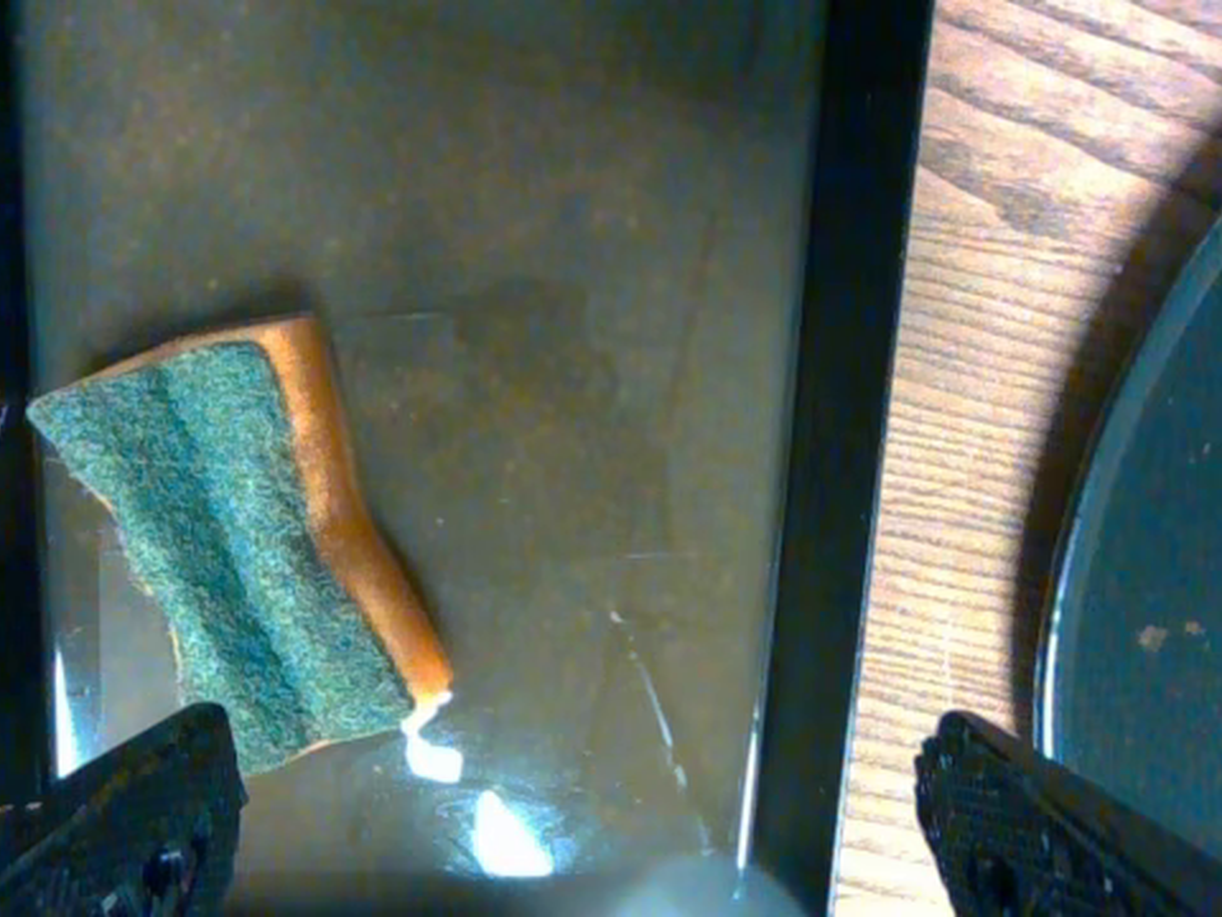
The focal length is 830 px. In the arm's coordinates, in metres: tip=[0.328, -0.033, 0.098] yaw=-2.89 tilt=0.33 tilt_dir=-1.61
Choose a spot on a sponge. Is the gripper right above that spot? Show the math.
Sponge: pixel (199, 434)
Going straight down, the gripper lands at: (532, 537)
Error right in the picture ≈ -0.068 m
Error up in the picture ≈ 0.027 m
Picture right, in the arm's axes = (cos(yaw), sin(yaw)) = (cos(-2.89), sin(-2.89)) = (-0.969, -0.249)
Picture up, in the arm's axes = (-sin(yaw), cos(yaw)) = (0.249, -0.969)
Move = error right × picture right + error up × picture up = -0.068 × (-0.969, -0.249) + 0.027 × (0.249, -0.969) = (0.073, -0.009) m
Goal = tip + move = (0.328, -0.033) + (0.073, -0.009) = (0.401, -0.042) m
Length of the move = √(0.073² + (-0.009)²) = 0.074 m
Lined up (within 0.02 m)? 0.074 ≥ 0.02, so no
